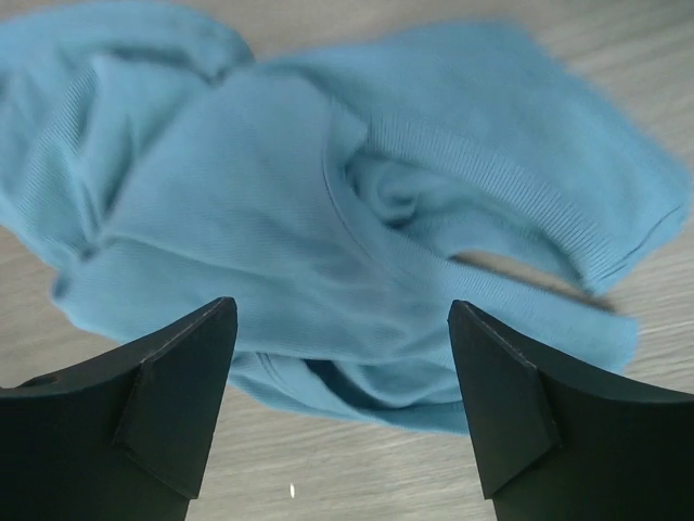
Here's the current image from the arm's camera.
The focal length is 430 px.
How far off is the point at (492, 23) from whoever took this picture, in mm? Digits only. 198
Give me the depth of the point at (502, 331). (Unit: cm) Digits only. 10.9
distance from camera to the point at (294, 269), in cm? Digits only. 19.6
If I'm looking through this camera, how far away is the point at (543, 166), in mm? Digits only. 205
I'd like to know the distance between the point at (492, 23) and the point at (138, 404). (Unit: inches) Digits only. 8.3
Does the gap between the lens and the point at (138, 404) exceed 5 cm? Yes
